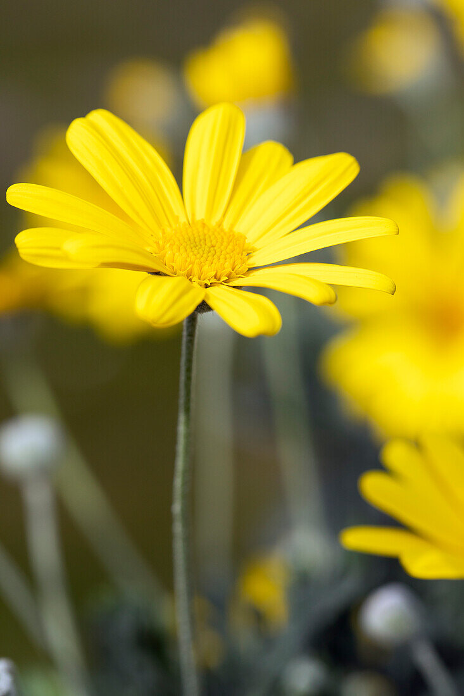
The actual length of the yellow petal at (322, 238) is close to 20 mm.
The actual length of the yellow disc florets is close to 12 mm.
The actual length of the yellow daisy flower at (199, 223) is close to 54 mm.
The span of the small round bud at (390, 615) from edge to edge is 10 mm.
